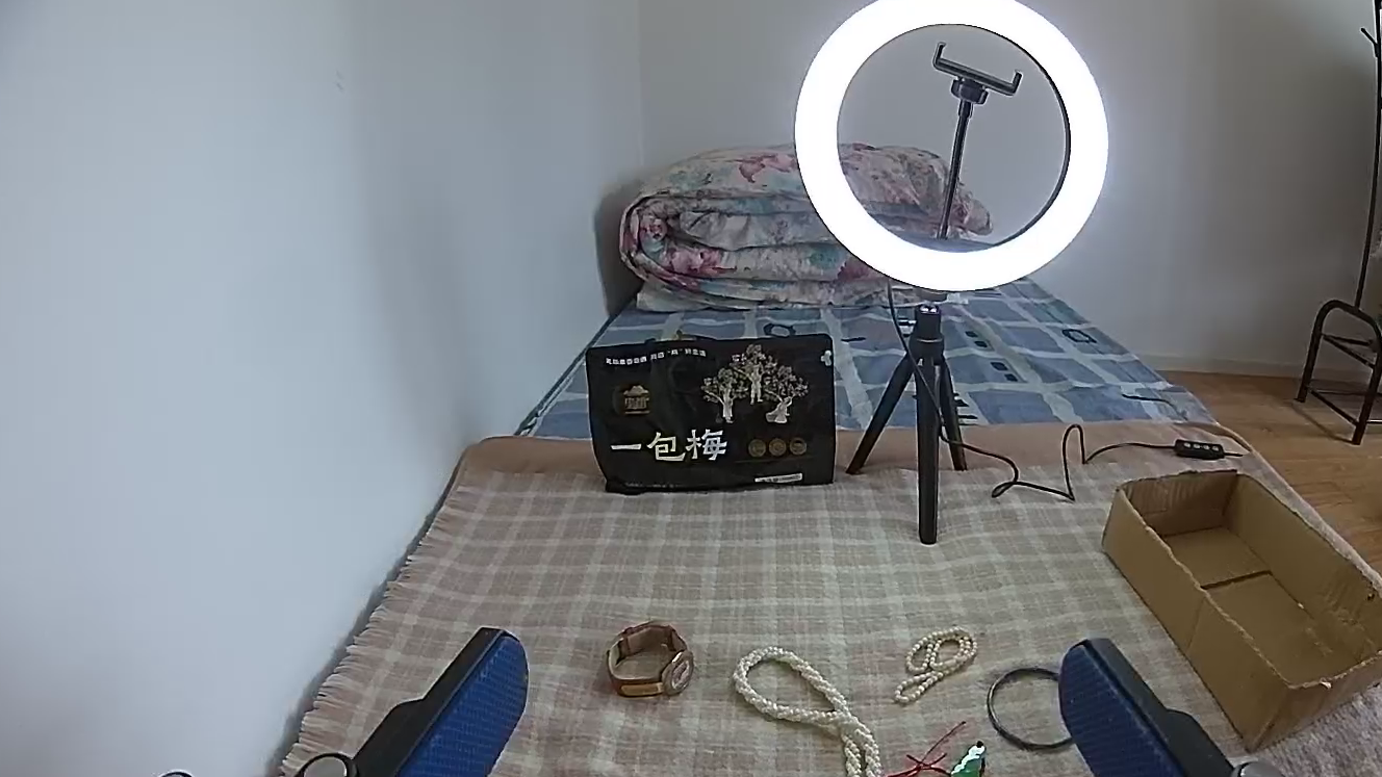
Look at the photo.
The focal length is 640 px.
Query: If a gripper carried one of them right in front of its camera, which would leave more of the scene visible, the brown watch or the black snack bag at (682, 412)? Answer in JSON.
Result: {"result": "the brown watch"}
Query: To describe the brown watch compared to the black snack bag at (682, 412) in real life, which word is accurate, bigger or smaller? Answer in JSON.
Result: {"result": "smaller"}
